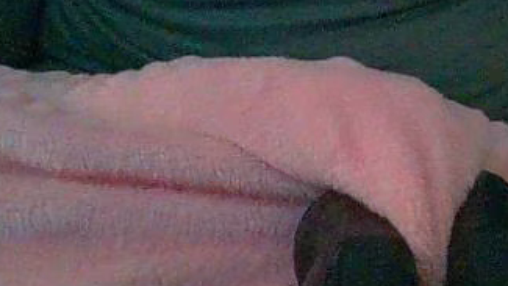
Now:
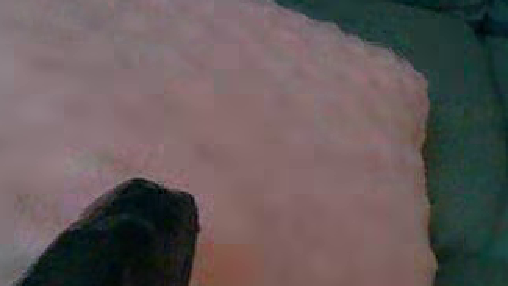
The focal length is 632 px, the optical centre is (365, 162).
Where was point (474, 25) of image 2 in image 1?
out of view
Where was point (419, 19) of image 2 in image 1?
hidden
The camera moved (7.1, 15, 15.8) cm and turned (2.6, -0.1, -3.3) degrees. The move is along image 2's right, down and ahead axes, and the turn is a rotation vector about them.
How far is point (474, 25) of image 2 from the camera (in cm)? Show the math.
In image 1: out of view, so can't triangulate
Estimated depth ≈ 50.7 cm
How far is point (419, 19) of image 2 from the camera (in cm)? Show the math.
In image 1: hidden, so can't triangulate
Estimated depth ≈ 45.4 cm
